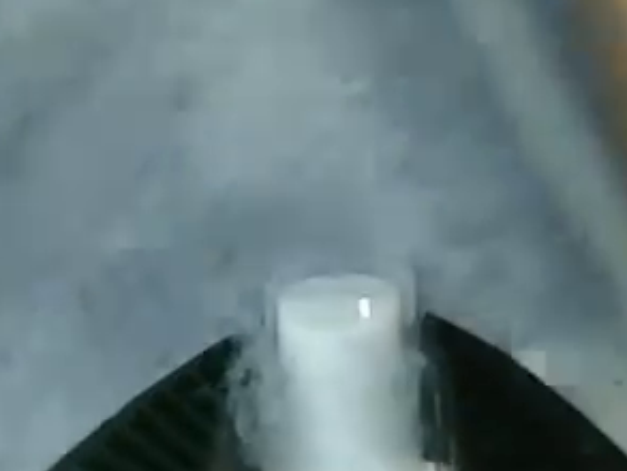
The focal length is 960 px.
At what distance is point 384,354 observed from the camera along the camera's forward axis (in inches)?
4.52

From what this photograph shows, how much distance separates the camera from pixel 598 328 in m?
0.12

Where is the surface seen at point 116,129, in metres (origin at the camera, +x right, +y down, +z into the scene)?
(-0.023, -0.013, 0.115)

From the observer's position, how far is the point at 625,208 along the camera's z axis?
0.375ft

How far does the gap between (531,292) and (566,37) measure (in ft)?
0.10

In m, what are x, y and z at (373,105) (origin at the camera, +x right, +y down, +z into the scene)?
(0.007, -0.015, 0.112)

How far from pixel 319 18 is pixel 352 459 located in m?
0.05

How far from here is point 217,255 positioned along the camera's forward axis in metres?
0.12

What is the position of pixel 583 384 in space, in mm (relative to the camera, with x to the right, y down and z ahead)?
(35, 19, 124)

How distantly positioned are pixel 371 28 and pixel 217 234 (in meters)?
0.03

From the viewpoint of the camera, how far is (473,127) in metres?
0.11

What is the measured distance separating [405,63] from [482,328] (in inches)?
1.38

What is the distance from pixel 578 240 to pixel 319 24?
0.133 feet

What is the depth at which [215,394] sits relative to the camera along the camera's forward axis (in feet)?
0.39

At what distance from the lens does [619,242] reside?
11.6cm

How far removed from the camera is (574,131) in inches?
4.38

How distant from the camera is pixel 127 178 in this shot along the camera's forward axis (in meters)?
0.12
